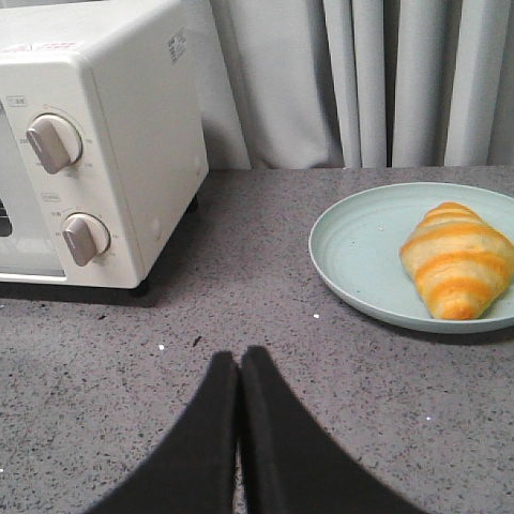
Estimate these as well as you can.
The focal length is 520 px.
Operator: If I flick the pale teal plate at [359, 235] sideways toward whichever left-or-right border of the image is farthest, does it go left or right?
Robot: Left.
Operator: To spot the pale teal plate at [359, 235] near the beginning of an edge-to-edge sweep of the photo, should the sweep begin at the right or left edge?
Robot: Right.
